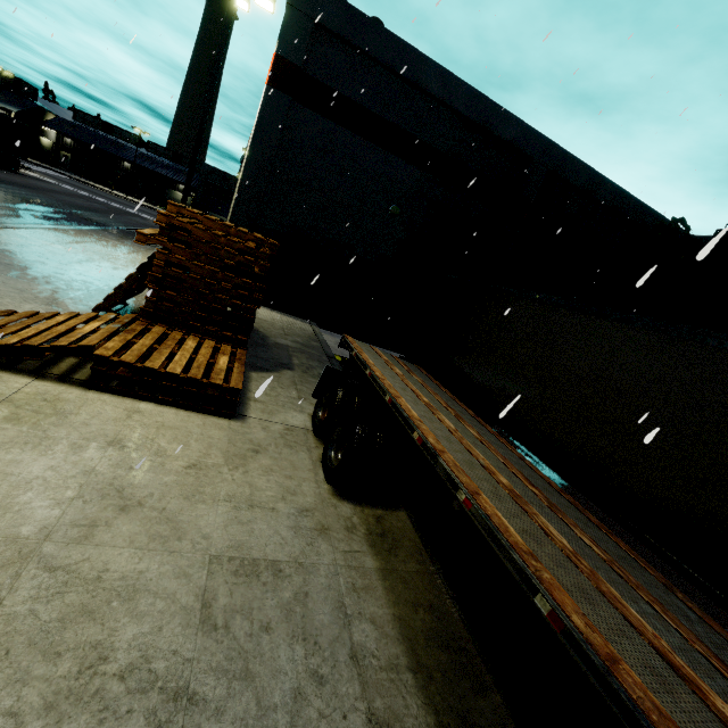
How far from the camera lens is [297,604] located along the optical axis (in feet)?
10.4

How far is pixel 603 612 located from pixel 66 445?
5.03 metres

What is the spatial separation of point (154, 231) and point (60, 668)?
683 centimetres

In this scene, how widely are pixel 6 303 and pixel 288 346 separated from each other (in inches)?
235

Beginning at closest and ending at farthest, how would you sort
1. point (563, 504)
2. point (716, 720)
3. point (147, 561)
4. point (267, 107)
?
point (716, 720)
point (147, 561)
point (563, 504)
point (267, 107)

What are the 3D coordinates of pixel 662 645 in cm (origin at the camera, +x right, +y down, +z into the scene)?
(188, 177, 229)

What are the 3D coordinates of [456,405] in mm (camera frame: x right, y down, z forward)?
(1635, 732, 6418)

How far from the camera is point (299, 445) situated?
571 cm

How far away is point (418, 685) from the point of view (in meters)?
2.91

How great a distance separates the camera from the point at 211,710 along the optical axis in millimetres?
2283

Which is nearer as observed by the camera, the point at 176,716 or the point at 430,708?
the point at 176,716

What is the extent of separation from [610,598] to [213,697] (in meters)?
2.74

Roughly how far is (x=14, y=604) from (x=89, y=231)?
18.5m

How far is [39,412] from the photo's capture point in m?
4.21

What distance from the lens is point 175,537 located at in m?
3.35

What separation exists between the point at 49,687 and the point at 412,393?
4.63 m

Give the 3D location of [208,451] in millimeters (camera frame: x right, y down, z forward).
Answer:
(-2015, 1129, 4723)

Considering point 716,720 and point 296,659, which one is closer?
point 716,720

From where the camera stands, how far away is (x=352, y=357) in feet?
26.2

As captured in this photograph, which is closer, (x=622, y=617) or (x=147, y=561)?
(x=622, y=617)

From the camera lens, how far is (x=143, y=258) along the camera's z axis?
15008 millimetres

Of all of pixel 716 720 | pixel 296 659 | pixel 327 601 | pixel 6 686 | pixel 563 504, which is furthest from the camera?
pixel 563 504

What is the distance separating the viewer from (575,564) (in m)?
2.78
